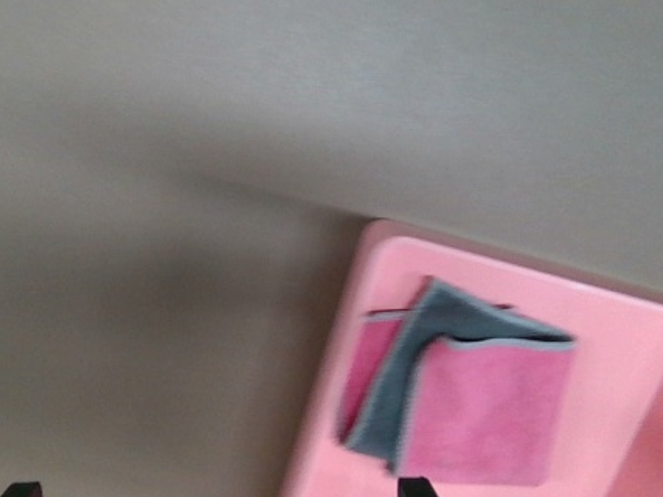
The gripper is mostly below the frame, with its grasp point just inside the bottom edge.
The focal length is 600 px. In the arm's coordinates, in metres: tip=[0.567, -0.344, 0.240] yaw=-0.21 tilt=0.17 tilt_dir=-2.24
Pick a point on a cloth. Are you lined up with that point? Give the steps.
Cloth: at (469, 407)
Spot straight below the gripper: (270, 264)
Error right in the image ≈ 0.137 m
Error up in the image ≈ -0.100 m
Image right, in the arm's axes = (cos(yaw), sin(yaw)) = (cos(-0.21), sin(-0.21)) = (0.978, -0.208)
Image up, in the arm's axes = (-sin(yaw), cos(yaw)) = (0.208, 0.978)
Move = error right × image right + error up × image up = 0.137 × (0.978, -0.208) + (-0.100) × (0.208, 0.978) = (0.113, -0.126) m
Goal = tip + move = (0.567, -0.344) + (0.113, -0.126) = (0.680, -0.470) m
Distance to move = √(0.113² + (-0.126)²) = 0.169 m
Lined up (within 0.02 m)? 0.169 ≥ 0.02, so no
